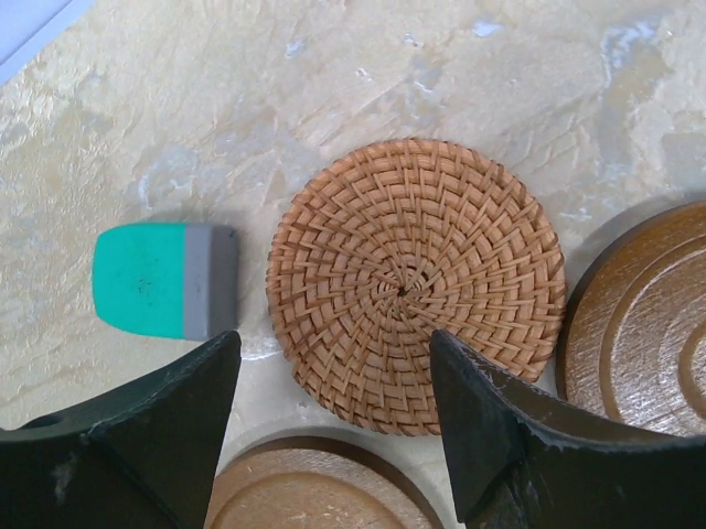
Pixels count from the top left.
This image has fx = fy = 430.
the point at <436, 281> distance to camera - 151 millimetres
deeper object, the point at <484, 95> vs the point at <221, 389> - The point at <484, 95>
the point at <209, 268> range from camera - 153 millimetres
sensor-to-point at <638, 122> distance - 143 millimetres
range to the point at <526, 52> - 148 millimetres
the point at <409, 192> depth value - 151 millimetres
